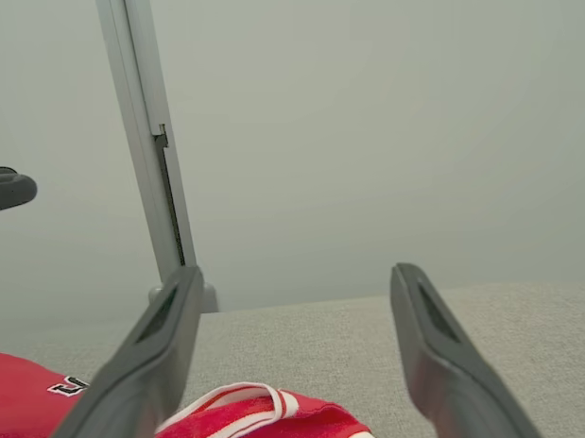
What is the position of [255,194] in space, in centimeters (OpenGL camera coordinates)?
(-5.9, 3.8, -72.7)

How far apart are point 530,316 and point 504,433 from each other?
379mm

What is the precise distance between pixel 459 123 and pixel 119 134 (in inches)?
20.11

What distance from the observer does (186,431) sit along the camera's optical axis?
0.262 metres

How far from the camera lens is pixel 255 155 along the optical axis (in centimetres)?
70.3

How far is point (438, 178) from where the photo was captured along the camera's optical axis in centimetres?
73.3

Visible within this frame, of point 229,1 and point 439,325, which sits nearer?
point 439,325

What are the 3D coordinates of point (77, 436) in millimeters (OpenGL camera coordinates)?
(-31, -31, -66)

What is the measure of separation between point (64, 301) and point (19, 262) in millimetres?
95

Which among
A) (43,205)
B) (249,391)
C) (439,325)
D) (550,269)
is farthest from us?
(550,269)

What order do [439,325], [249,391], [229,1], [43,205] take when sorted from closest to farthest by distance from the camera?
[439,325]
[249,391]
[229,1]
[43,205]

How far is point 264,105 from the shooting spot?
67.7 centimetres

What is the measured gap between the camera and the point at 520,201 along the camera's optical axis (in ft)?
2.482

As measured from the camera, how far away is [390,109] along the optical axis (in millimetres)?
689

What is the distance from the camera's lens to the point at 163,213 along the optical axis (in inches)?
28.90

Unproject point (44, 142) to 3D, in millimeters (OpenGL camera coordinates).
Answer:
(-369, 114, -678)

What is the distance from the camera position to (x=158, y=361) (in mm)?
82

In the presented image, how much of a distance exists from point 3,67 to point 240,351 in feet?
1.807

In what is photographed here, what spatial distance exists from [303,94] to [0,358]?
49.6 cm

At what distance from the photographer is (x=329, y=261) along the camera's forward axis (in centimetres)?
77.7

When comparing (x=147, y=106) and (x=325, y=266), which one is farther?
(x=325, y=266)

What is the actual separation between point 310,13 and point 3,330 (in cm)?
71.6

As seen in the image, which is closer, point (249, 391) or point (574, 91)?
point (249, 391)
